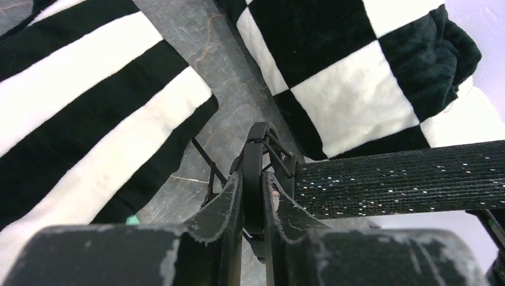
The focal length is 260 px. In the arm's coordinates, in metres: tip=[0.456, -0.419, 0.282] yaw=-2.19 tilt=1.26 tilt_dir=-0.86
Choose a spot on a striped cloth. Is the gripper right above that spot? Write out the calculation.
Striped cloth: at (108, 102)
Spot straight below the gripper: (144, 202)
Offset right in the picture ≈ -0.061 m
Offset up in the picture ≈ 0.118 m
Picture right, in the arm's axes = (cos(yaw), sin(yaw)) = (cos(-2.19), sin(-2.19)) = (-0.580, -0.814)
Picture up, in the arm's axes = (-sin(yaw), cos(yaw)) = (0.814, -0.580)
Move = offset right * picture right + offset up * picture up = -0.061 * (-0.580, -0.814) + 0.118 * (0.814, -0.580) = (0.131, -0.019) m
Goal = tip + move = (0.456, -0.419) + (0.131, -0.019) = (0.587, -0.438) m
Length of the move = sqrt(0.131^2 + (-0.019)^2) = 0.132 m
Lined up (within 0.02 m)? 0.132 >= 0.02, so no
